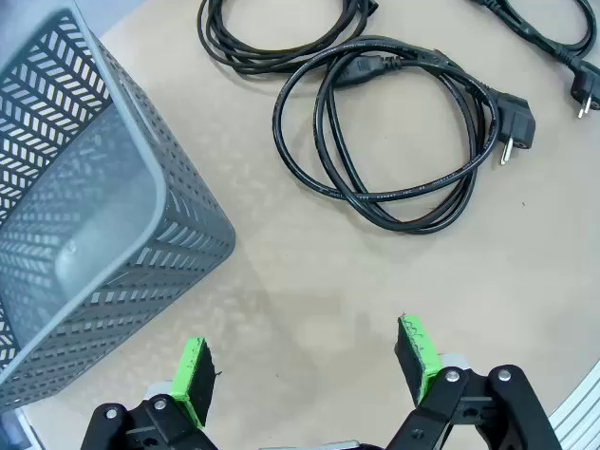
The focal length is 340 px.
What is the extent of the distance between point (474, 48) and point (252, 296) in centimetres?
28.9

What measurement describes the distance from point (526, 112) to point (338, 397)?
0.26 m

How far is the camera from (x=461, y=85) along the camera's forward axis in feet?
0.81

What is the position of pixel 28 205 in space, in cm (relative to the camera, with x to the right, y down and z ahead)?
(-29.8, -2.2, 29.2)

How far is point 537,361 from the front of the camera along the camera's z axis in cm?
20.9

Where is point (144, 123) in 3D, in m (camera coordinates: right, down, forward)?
(-0.083, -0.054, 0.166)

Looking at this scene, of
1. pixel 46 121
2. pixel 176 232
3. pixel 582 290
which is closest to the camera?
pixel 176 232

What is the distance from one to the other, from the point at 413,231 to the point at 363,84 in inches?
4.98

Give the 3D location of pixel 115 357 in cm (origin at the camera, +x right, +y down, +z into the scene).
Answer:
(-16.3, 11.7, 25.7)

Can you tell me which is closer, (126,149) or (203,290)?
(203,290)

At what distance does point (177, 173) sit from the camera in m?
0.17

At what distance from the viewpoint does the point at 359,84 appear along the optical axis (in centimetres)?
26.3

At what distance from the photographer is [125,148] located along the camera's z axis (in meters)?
0.28

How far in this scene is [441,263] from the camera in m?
0.23

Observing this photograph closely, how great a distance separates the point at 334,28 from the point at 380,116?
0.287 feet

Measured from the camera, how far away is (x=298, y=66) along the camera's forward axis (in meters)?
0.27

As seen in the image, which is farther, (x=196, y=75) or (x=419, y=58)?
(x=196, y=75)

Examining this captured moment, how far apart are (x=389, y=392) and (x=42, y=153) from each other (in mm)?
386

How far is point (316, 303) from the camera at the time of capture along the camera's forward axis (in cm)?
24.2

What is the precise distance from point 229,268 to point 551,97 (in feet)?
1.05

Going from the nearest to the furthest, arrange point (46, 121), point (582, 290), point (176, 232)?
point (176, 232), point (582, 290), point (46, 121)

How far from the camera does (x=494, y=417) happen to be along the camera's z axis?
83 mm

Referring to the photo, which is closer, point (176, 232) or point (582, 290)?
point (176, 232)
